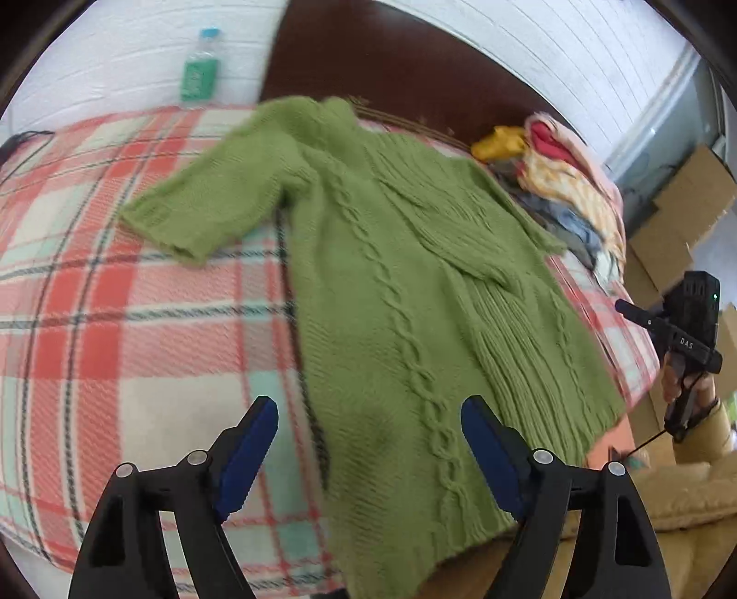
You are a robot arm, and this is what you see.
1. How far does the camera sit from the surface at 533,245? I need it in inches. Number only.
11.5
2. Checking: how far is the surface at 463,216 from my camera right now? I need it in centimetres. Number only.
27.9
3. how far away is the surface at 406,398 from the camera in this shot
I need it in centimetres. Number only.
16.1
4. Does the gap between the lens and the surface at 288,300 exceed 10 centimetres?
Yes.
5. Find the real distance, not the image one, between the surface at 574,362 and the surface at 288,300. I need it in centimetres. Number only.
26.8
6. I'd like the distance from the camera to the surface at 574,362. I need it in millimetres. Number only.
228
